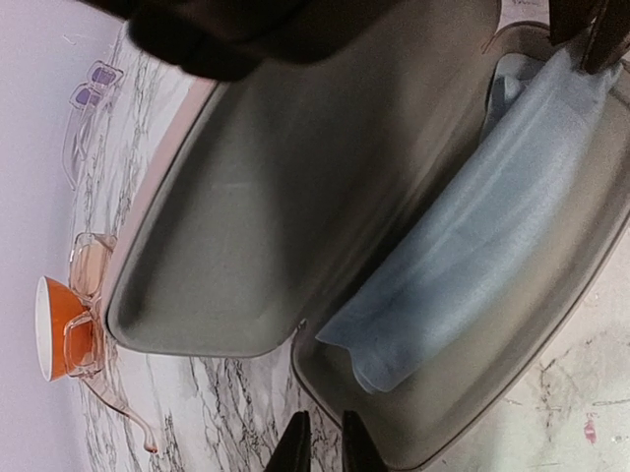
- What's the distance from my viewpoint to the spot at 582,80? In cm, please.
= 7.6
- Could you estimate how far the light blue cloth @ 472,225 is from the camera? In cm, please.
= 9.7
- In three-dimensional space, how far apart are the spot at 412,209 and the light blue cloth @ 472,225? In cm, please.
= 2.2
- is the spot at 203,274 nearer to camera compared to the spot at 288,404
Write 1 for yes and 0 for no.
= 1
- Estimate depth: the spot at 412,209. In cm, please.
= 11.0
